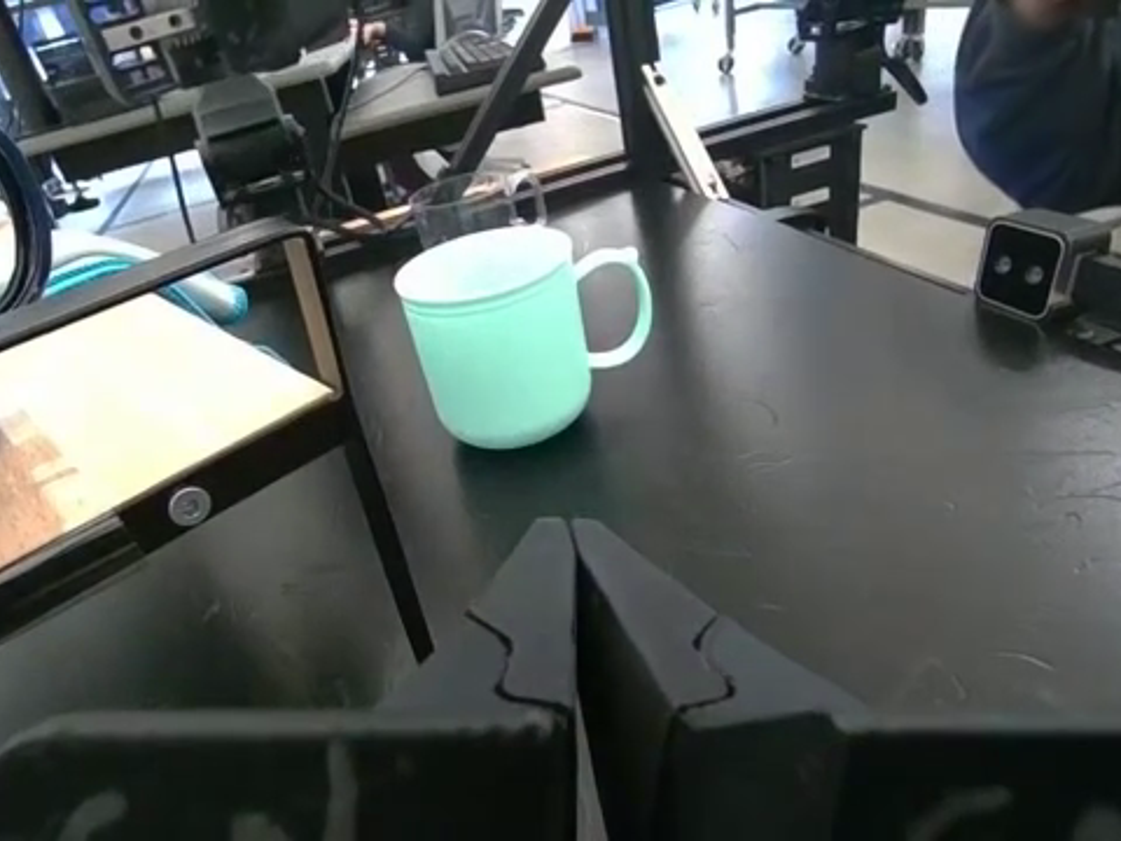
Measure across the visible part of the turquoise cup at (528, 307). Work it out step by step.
Physical size ≈ 10.4 cm
Edges: (501, 230), (569, 424)
Size in the image = √((569 - 501)² + (424 - 230)²) = 206 px
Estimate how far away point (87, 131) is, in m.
1.01
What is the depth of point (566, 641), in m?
0.07
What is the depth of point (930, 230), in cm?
224.1
